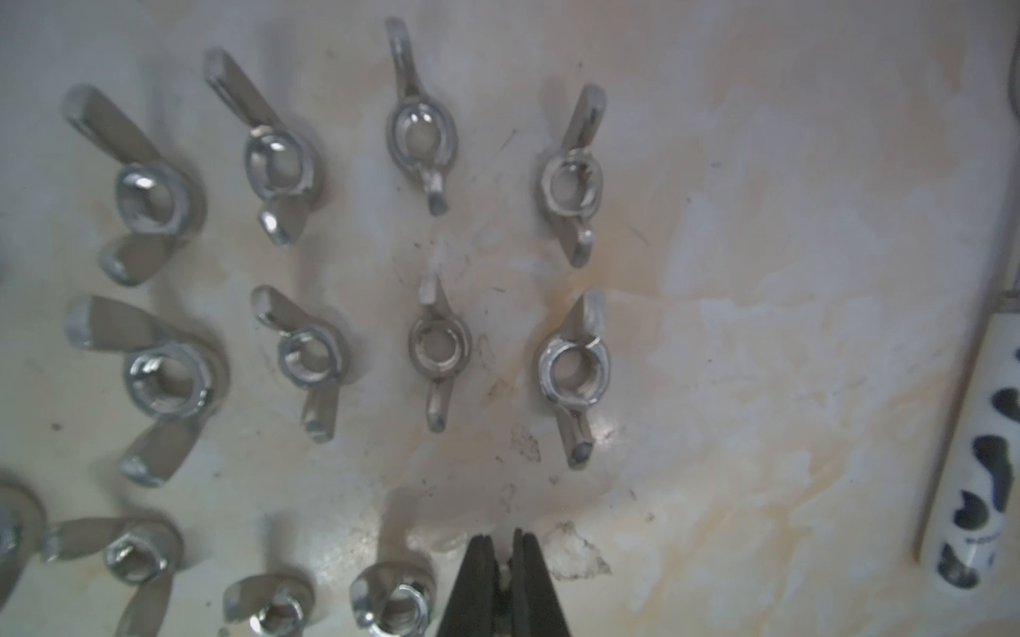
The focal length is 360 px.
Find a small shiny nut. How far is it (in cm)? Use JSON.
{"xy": [306, 377], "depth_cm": 8.8}
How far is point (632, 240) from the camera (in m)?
0.091
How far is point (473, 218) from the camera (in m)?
0.087
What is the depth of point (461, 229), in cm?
8.7
